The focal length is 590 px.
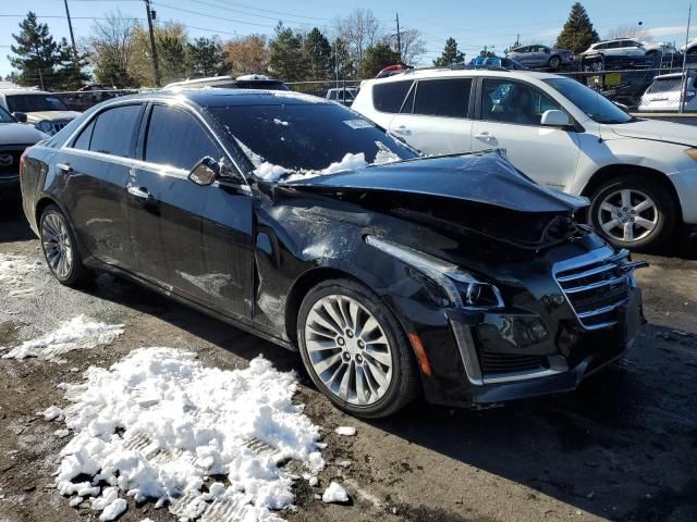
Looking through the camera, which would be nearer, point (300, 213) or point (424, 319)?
point (424, 319)

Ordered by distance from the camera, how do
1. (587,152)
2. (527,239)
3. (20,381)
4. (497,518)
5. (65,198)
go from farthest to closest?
(587,152)
(65,198)
(20,381)
(527,239)
(497,518)

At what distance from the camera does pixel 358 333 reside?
300cm

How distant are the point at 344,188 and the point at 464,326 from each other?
1.01 metres

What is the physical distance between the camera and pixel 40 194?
514 cm

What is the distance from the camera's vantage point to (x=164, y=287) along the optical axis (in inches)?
160

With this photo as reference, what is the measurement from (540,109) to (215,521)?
5764mm

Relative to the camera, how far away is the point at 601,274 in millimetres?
2984

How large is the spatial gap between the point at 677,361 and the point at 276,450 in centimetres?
262

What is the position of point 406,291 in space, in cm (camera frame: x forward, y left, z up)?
(275, -27, -14)

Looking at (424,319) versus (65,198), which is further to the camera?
(65,198)

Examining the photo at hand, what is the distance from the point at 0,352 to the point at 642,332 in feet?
14.6

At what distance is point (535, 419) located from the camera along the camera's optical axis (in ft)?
10.3

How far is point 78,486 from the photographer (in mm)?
2586

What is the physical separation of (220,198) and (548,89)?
178 inches

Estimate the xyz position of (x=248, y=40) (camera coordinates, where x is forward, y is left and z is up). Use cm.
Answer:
(7606, 1279, 2831)

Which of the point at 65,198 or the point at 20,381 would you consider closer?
the point at 20,381

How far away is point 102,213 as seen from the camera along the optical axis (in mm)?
4441

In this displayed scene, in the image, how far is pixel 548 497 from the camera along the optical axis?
2.54m

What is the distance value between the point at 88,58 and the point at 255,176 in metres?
72.1

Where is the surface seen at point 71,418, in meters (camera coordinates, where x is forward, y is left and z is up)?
(3.13, 1.47, -0.83)

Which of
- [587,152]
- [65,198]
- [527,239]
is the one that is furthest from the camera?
[587,152]

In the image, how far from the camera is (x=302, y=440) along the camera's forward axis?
113 inches
